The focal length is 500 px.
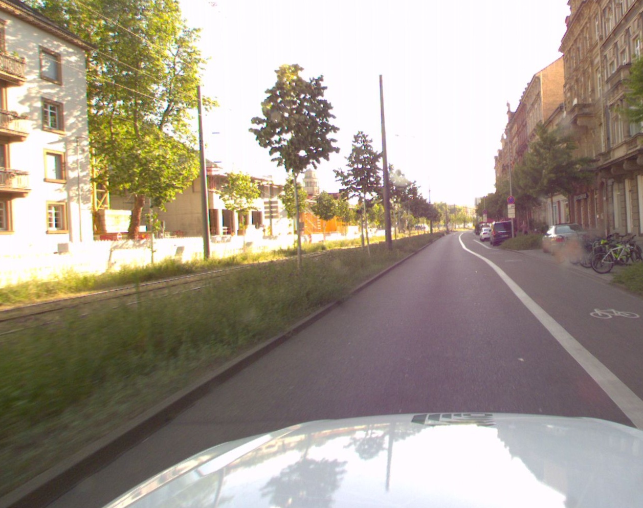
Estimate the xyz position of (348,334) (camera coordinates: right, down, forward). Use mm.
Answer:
(467, 1170, 7474)

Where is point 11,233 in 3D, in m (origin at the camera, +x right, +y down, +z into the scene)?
(-16.67, -1.31, 33.32)

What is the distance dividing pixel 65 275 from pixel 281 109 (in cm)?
1301

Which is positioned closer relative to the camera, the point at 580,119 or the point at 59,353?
the point at 59,353

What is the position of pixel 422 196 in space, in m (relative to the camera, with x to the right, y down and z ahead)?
(10.67, -5.77, 50.08)

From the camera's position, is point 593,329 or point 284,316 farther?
point 284,316

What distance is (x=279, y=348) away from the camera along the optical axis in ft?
22.6

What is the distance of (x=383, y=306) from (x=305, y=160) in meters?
4.41

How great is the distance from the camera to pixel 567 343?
606 centimetres

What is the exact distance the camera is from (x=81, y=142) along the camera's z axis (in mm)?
38425

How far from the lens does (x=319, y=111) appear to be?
11.9m

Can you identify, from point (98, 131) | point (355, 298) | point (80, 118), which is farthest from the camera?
point (98, 131)

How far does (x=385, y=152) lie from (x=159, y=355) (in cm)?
2193

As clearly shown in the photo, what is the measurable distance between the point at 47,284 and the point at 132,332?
496 inches

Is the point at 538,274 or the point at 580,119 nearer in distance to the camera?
the point at 538,274

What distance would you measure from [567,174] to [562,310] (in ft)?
75.7

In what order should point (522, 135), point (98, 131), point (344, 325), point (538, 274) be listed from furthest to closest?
point (522, 135)
point (98, 131)
point (538, 274)
point (344, 325)

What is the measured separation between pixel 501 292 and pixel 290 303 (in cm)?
528

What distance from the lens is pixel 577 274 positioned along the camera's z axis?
1372 cm

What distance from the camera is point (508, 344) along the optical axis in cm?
620

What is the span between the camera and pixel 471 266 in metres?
18.6

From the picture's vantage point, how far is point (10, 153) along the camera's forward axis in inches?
1314

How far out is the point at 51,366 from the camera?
496 cm
